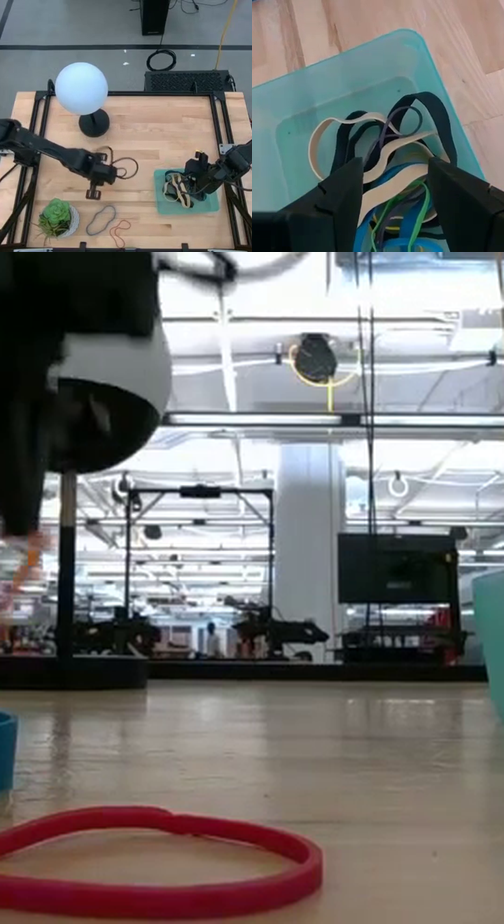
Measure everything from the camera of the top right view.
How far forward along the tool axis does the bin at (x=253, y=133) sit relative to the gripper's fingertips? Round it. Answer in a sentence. The approach-axis offset between the TCP and the bin at (x=253, y=133) is 6 in.
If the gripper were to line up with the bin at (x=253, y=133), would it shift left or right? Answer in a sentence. The side of the gripper that the bin at (x=253, y=133) is on is the left.
